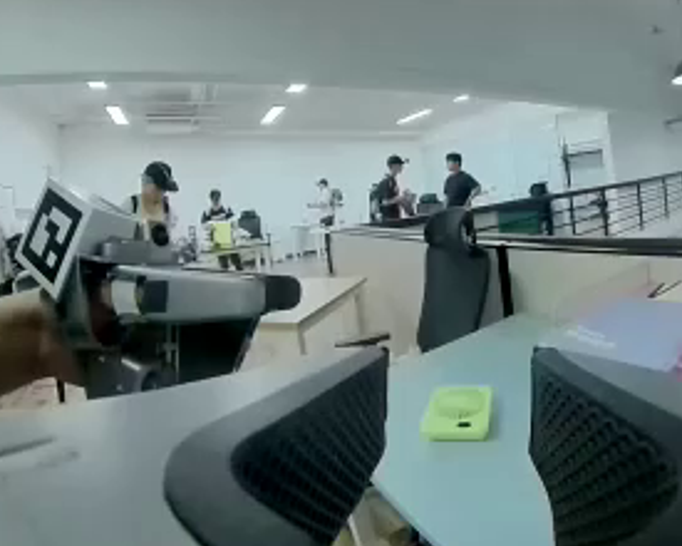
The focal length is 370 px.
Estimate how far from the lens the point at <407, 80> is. Depth: 2804 mm.
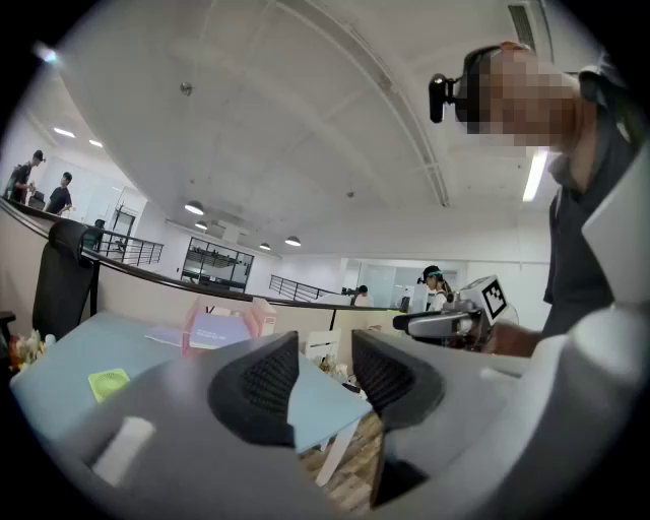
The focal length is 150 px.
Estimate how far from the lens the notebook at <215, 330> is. Depth: 391 mm.
